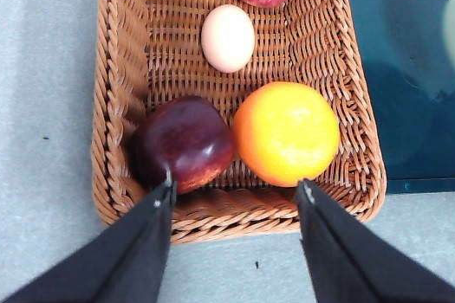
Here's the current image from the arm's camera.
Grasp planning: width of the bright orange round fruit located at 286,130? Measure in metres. approx. 0.073 metres
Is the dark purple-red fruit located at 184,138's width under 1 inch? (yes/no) no
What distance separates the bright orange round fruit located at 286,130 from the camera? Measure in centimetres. approx. 26.5 centimetres
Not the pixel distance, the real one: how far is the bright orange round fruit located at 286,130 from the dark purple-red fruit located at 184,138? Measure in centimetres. approx. 6.9 centimetres
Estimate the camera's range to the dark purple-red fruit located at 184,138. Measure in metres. approx. 0.244 metres
